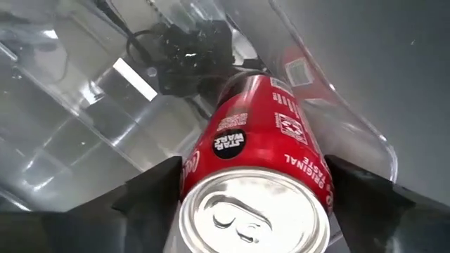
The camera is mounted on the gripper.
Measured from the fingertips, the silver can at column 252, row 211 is 0.027 meters away.
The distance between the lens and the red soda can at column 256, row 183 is 0.080 meters.
